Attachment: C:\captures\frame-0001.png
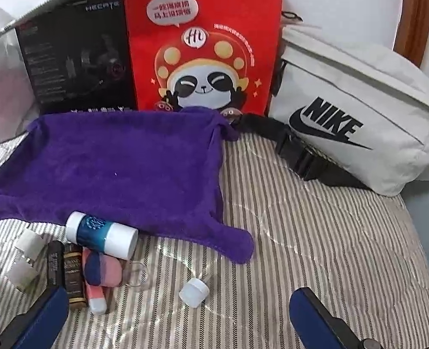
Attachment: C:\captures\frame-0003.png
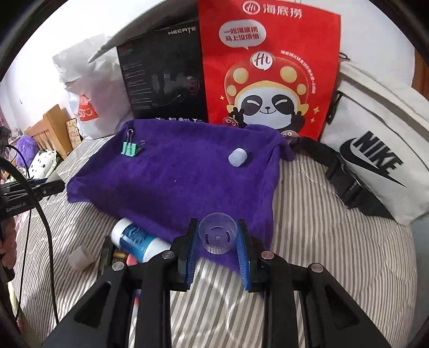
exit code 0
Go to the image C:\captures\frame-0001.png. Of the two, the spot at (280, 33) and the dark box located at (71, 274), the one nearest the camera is the dark box located at (71, 274).
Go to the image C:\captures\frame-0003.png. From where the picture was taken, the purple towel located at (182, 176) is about 24.9 cm away.
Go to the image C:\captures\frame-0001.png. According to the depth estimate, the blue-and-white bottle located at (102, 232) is 24.1 cm from the camera.
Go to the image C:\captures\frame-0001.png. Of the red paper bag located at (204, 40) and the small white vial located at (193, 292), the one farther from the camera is the red paper bag.
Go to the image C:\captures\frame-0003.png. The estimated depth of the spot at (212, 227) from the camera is 12.1 cm.
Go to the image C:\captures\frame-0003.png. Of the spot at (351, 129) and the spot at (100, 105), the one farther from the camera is the spot at (100, 105).
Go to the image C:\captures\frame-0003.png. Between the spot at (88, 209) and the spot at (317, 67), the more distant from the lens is the spot at (88, 209).
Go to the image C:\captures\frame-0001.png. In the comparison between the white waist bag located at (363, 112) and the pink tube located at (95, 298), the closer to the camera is the pink tube.
